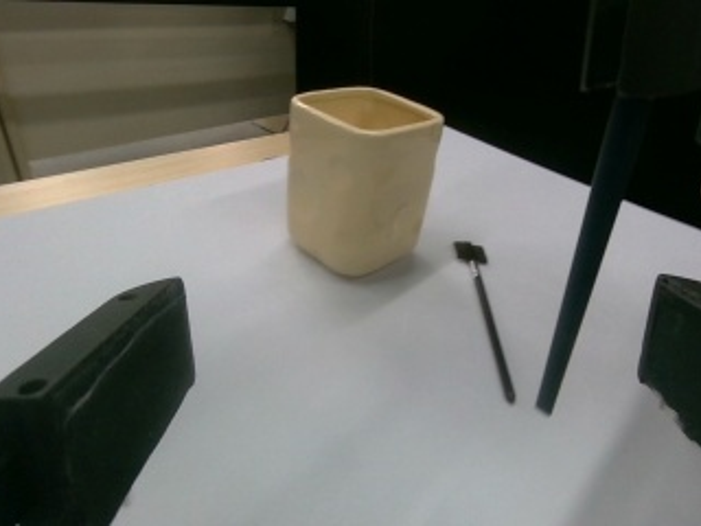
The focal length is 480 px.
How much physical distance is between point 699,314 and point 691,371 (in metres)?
0.010

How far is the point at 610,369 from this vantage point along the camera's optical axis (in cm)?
29.3

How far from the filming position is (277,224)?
39.2 cm

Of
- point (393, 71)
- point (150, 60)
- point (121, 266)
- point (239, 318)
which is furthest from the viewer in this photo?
point (150, 60)

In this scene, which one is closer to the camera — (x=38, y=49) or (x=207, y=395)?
(x=207, y=395)

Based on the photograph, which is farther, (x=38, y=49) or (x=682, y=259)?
(x=38, y=49)

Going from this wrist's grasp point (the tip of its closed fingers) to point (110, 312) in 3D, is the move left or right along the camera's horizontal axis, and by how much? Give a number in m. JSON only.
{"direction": "left", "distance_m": 0.049}

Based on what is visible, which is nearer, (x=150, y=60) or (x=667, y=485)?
(x=667, y=485)

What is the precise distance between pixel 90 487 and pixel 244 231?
328 mm

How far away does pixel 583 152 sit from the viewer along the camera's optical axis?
850 mm

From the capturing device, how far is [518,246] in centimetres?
40.7

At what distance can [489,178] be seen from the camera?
52.3 centimetres

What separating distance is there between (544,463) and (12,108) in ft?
4.843

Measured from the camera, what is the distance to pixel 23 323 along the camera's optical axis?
0.275m

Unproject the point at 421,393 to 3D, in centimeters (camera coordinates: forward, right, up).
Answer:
(26.2, 4.0, -7.2)

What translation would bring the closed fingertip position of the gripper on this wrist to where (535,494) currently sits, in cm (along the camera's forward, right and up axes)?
(10.5, 7.3, -10.1)

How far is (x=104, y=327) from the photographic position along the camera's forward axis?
0.067m

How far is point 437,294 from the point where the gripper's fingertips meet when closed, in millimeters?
230

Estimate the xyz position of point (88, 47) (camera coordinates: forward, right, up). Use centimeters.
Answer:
(129.2, -69.9, 57.8)

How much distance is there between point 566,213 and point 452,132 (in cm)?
22.3

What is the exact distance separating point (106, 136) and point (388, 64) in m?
0.865

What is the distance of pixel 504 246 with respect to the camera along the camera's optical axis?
404mm

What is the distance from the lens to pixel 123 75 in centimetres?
138.4

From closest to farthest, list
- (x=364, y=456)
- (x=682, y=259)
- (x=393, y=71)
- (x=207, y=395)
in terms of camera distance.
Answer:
(x=364, y=456) < (x=207, y=395) < (x=682, y=259) < (x=393, y=71)

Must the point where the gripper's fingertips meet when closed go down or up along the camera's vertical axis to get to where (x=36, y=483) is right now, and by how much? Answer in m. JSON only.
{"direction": "down", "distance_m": 0.017}

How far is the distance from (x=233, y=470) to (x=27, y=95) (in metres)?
1.399

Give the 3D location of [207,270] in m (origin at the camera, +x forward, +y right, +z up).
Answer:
(0.332, -0.099, -0.005)
